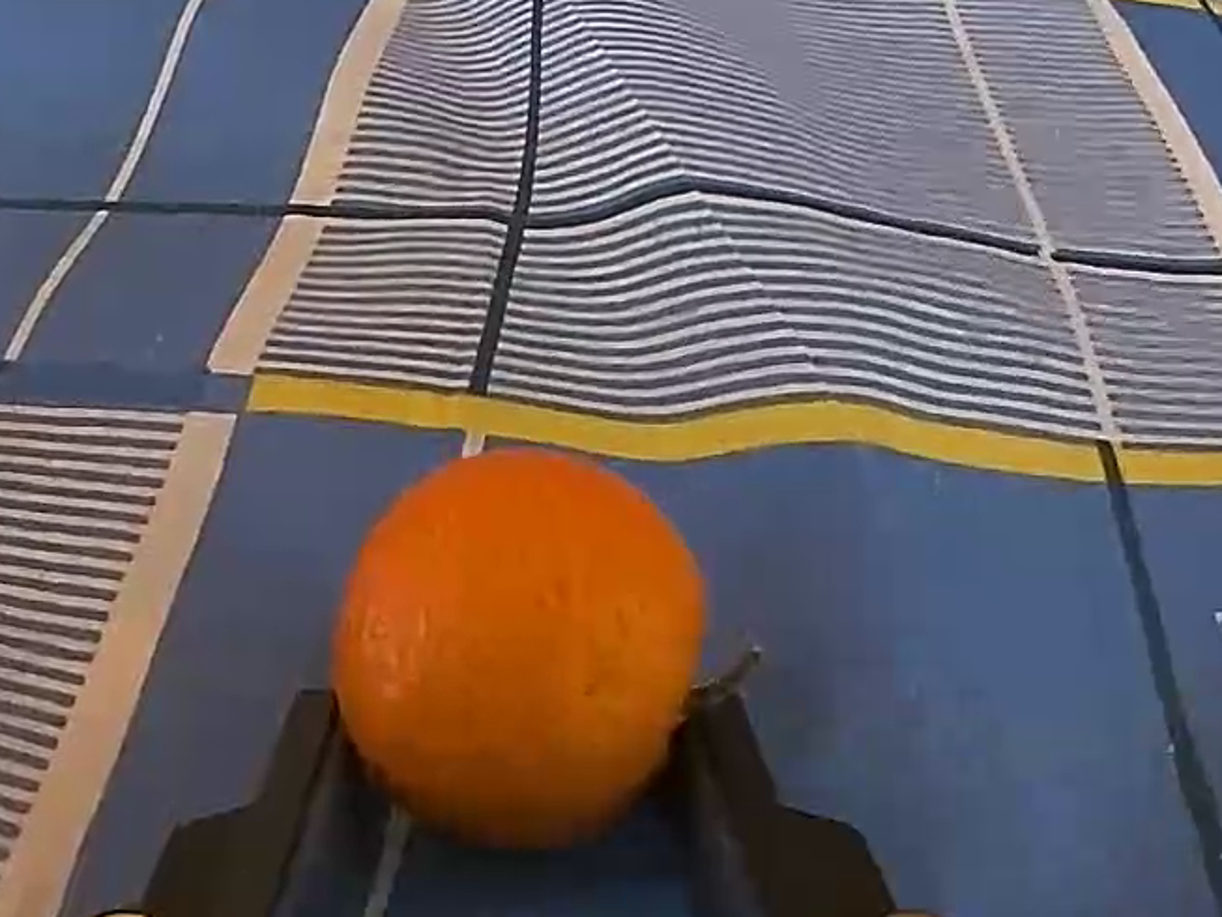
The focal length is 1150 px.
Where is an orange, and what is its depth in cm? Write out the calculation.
Position in the image: (521, 611)
Edges: (453, 832), (578, 460)
Span in pixels = √((578 - 453)² + (832 - 460)²) = 392 px
Physical span ≈ 3.8 cm
Distance from the camera = focal length × physical span / span in pixels = 1150 × 3.8 / 392 = 11.1 cm
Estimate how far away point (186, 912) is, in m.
0.081
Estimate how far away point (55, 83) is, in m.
0.229
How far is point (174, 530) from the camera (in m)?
0.149
